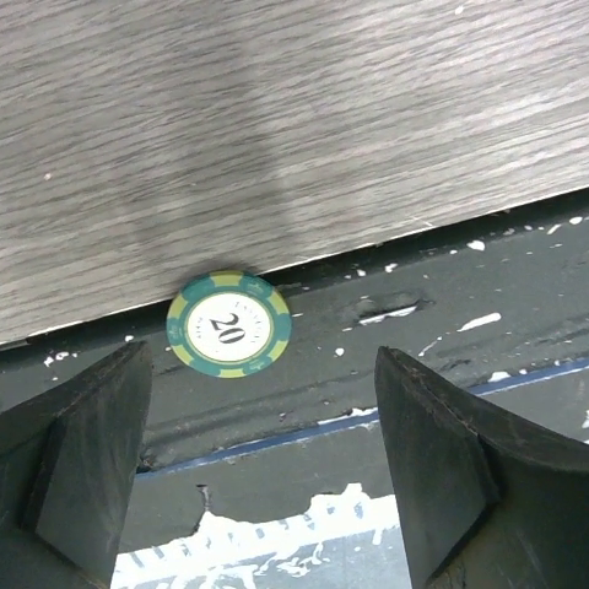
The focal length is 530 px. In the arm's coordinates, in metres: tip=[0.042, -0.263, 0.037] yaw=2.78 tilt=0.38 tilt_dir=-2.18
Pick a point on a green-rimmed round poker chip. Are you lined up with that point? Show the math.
Green-rimmed round poker chip: at (228, 324)
Where the gripper would land: (252, 320)
Gap right in the image ~ -0.008 m
Gap up in the image ~ -0.002 m
Image right, in the arm's axes = (cos(yaw), sin(yaw)) = (cos(2.78), sin(2.78)) = (-0.935, 0.354)
Image up, in the arm's axes = (-sin(yaw), cos(yaw)) = (-0.354, -0.935)
Move = gap right * image right + gap up * image up = -0.008 * (-0.935, 0.354) + (-0.002) * (-0.354, -0.935) = (0.008, -0.001) m
New position = tip + move = (0.042, -0.263) + (0.008, -0.001) = (0.050, -0.264) m
Length of the move = sqrt(0.008**2 + (-0.001)**2) = 0.008 m
Lined up (within 0.02 m)? 0.008 < 0.02, so yes
